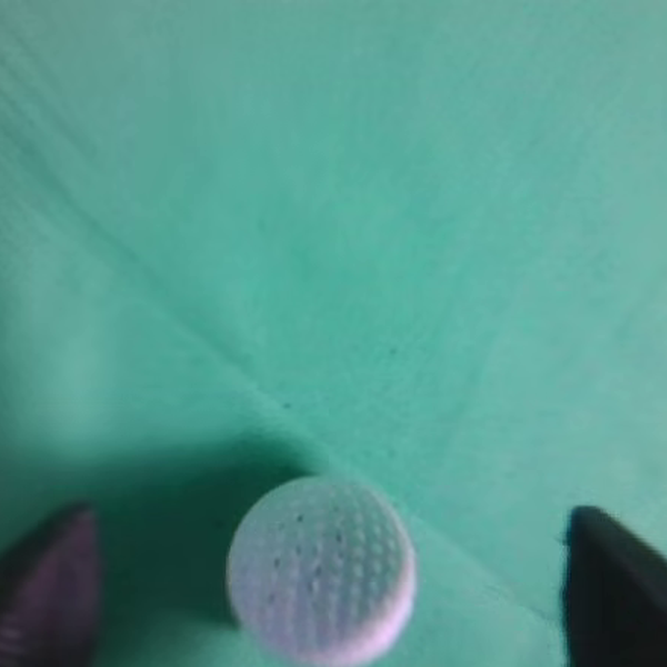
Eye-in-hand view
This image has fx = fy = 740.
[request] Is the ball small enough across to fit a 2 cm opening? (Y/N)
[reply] N
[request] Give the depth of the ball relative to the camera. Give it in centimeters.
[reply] 15.3
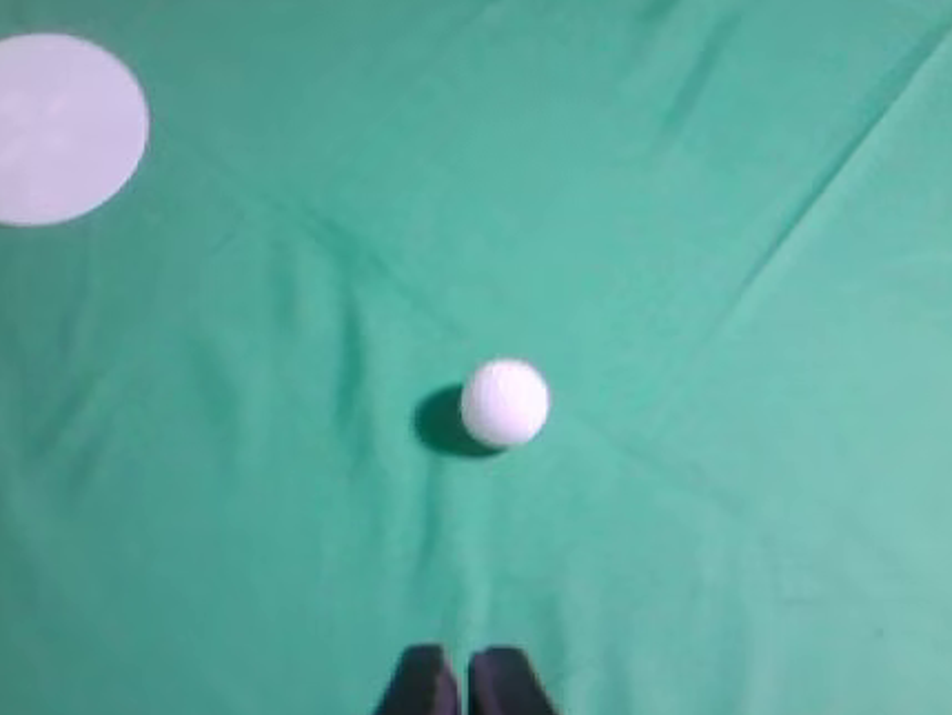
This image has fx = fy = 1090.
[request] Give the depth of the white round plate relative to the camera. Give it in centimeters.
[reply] 63.6
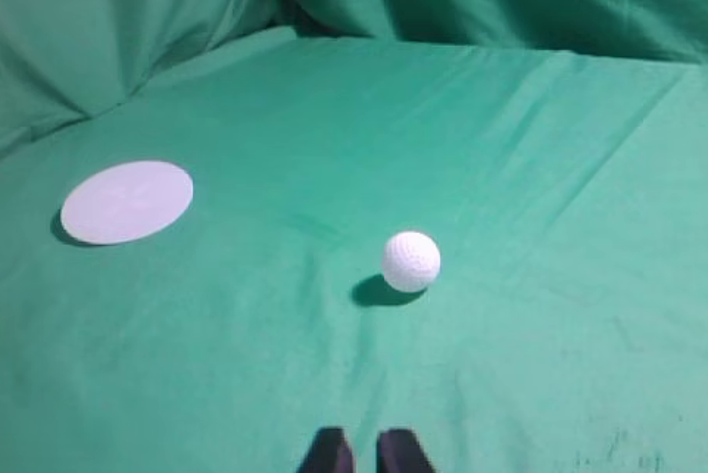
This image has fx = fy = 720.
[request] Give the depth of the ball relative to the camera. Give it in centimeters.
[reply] 47.0
